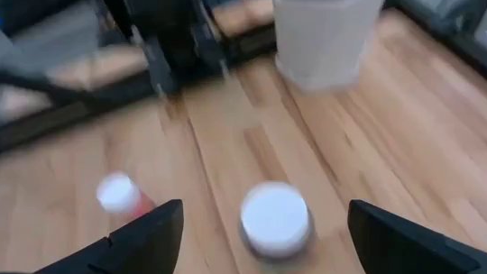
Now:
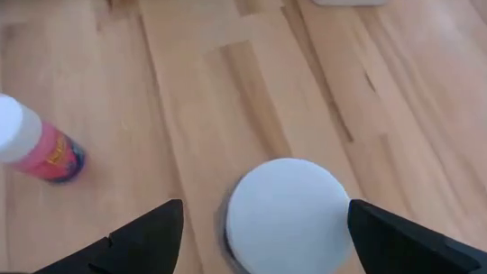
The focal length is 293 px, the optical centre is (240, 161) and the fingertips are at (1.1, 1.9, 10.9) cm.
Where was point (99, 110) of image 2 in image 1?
[166, 181]
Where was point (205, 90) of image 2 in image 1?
[234, 161]
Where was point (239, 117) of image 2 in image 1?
[258, 175]
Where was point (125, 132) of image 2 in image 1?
[184, 193]
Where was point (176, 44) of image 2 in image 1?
[213, 134]
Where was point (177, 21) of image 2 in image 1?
[213, 119]
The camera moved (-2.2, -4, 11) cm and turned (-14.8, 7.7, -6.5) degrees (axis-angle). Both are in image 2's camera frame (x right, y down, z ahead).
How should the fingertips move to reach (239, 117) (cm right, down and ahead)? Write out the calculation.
In image 1: (258, 175)
Lens distortion: small
Without the rotation = (258, 175) rotated by (14.8, -7.7, 6.5) degrees = (221, 98)
Parallax in y = 98 - 117 = -19 px
Pixels from centre = 98 - 161 = -63 px
Depth = (focal length * move down - pixels from centre * move ahead) / parallax = (293 * (-4) - (-63) * 11) / (-19) = (-1172 - (-693)) / (-19) = -479 / (-19) = 25.2 cm
Right of the camera = (x - centre x) * depth / focal length = (239 - 240) * 25.2 / 293 = -0.1 cm
Down from the camera = (y - centre y) * depth / focal length = (117 - 161) * 25.2 / 293 = -3.8 cm
From the fingertips = (right, down, depth) - fingertips = (-0.1, -3.8, 25.2) - (1.1, 1.9, 10.9) = (-1.2, -5.7, 14.3) cm
If I closed now, would that point be between the fingertips? no
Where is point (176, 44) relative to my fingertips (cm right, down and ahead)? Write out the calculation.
In image 1: (213, 134)
Lens distortion: small
Without the rotation = (213, 134) rotated by (14.8, -7.7, 6.5) degrees = (178, 47)
Parallax in y = 47 - 44 = 3 px, too small to triangulate
Depth by eye: about 27.8 cm
Right of the camera: about -6.2 cm
Down from the camera: about -11.2 cm
From the fingertips = (right, down, depth) - fingertips = (-6.2, -11.2, 27.8) - (1.1, 1.9, 10.9) = (-7.3, -13.1, 16.9) cm
If I closed now, would that point be between the fingertips? no
